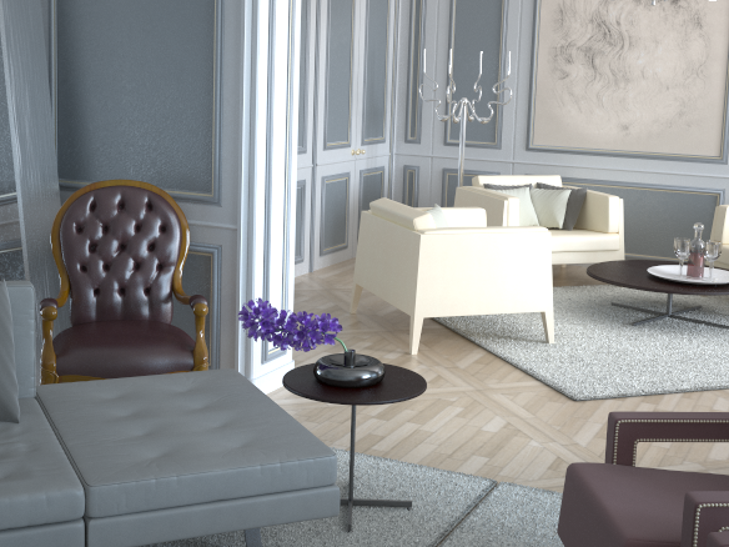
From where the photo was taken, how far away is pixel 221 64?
4.07m

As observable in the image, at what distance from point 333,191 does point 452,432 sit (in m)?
3.26

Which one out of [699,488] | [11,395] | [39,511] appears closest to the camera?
[39,511]

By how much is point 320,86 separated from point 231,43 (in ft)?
8.69

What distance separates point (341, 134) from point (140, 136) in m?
2.84

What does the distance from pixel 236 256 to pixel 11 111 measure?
3.30 ft

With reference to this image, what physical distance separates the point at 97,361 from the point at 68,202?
69cm

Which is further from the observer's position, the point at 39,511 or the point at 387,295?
the point at 387,295

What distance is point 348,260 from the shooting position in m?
7.28

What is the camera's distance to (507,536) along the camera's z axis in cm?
310

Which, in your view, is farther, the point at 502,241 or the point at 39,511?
the point at 502,241

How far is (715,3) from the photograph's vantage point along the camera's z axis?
6.73 meters

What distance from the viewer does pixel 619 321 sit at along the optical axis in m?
5.73

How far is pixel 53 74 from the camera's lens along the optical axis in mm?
4405

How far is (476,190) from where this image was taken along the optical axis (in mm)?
6685

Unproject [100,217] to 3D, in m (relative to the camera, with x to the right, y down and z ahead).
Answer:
(-0.97, -0.20, 4.05)

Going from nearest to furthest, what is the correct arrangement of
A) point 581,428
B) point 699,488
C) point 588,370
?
point 699,488 < point 581,428 < point 588,370

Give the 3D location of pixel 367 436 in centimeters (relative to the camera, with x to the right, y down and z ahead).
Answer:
(1, 57, 390)

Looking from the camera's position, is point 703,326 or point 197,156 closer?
point 197,156

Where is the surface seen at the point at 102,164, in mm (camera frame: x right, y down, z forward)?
(-1040, -435, 4380)

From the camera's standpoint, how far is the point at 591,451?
383 centimetres

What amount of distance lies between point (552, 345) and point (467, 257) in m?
0.60

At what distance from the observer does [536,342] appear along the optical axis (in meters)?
5.24
